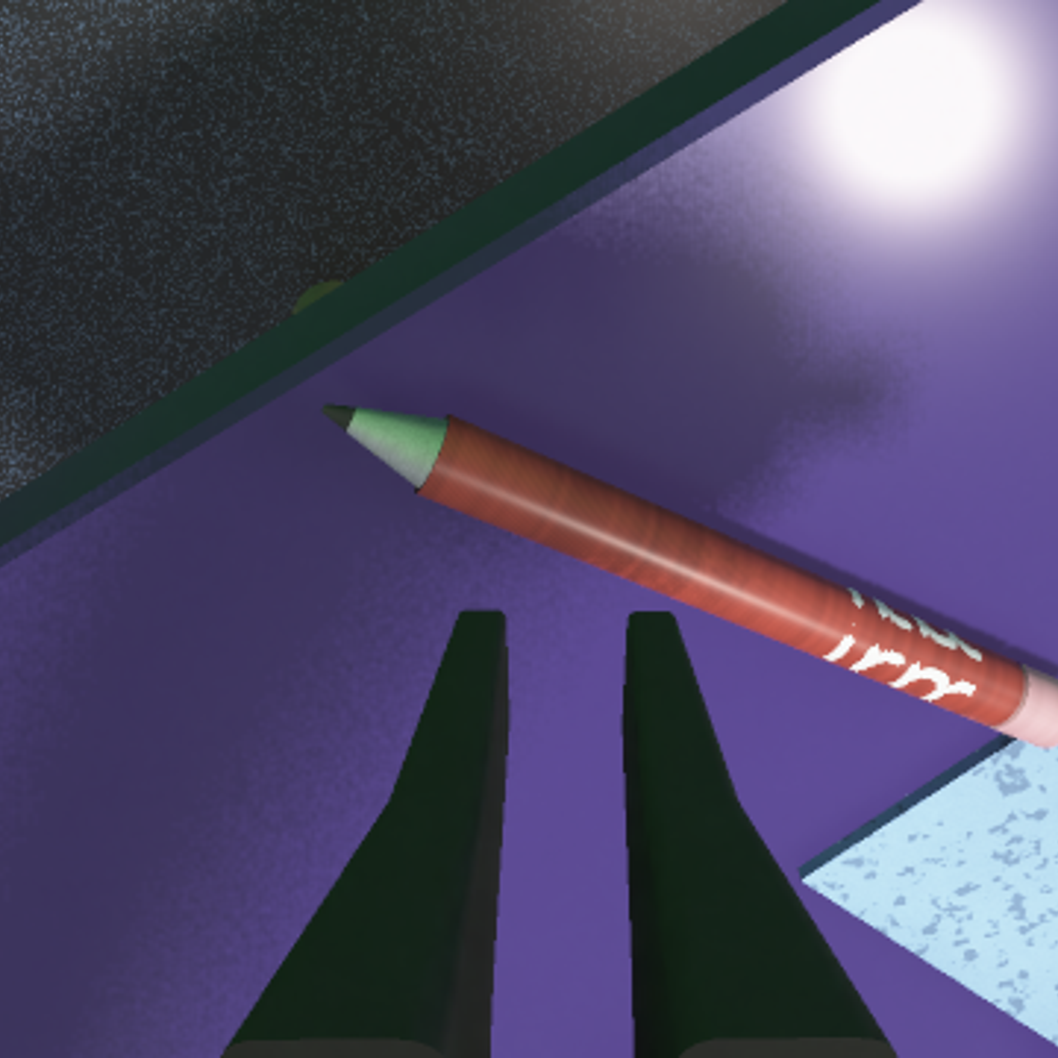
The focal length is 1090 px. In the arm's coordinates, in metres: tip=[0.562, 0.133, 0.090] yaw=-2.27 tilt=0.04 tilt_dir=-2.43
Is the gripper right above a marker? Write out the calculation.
Marker: pixel (709, 571)
Going straight down, the gripper lands at: (556, 431)
Gap right in the picture ≈ 0.021 m
Gap up in the picture ≈ -0.017 m
Picture right, in the arm's axes = (cos(yaw), sin(yaw)) = (cos(-2.27), sin(-2.27)) = (-0.644, -0.765)
Picture up, in the arm's axes = (-sin(yaw), cos(yaw)) = (0.765, -0.644)
Move = gap right × picture right + gap up × picture up = 0.021 × (-0.644, -0.765) + (-0.017) × (0.765, -0.644) = (-0.027, -0.005) m
Target = tip + move = (0.562, 0.133) + (-0.027, -0.005) = (0.535, 0.128) m
Distance to move = √((-0.027)² + (-0.005)²) = 0.027 m
Lined up (within 0.02 m)? 0.027 ≥ 0.02, so no
